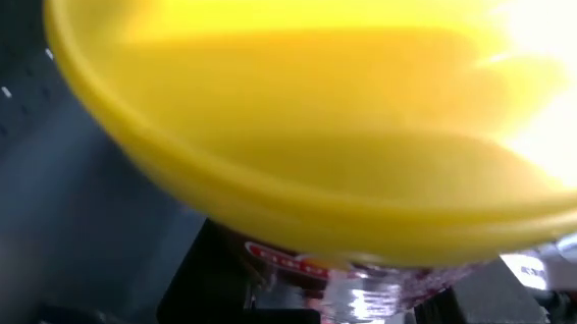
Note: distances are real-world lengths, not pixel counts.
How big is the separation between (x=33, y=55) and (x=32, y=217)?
0.477 ft

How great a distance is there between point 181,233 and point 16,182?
0.460 feet

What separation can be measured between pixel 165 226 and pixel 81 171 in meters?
0.09

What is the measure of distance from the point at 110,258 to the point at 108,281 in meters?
0.02

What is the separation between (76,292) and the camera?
23.3cm

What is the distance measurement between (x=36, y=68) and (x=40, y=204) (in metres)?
0.13

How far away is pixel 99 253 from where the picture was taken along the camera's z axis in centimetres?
24.9

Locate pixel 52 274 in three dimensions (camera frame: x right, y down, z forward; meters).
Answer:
(-0.166, 0.079, 0.237)

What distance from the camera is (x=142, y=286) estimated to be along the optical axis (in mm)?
238

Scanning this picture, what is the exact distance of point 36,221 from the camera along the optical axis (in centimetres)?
25.7

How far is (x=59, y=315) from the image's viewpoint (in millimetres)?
147

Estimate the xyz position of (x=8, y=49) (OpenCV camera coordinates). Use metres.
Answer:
(-0.229, -0.092, 0.282)

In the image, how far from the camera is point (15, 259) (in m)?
0.24

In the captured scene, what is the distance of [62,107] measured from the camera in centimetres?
30.6

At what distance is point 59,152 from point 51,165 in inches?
0.51

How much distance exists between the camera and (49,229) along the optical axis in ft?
0.83

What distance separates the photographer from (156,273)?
0.24m

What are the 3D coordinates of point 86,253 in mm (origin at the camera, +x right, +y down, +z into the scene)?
(-149, 67, 248)
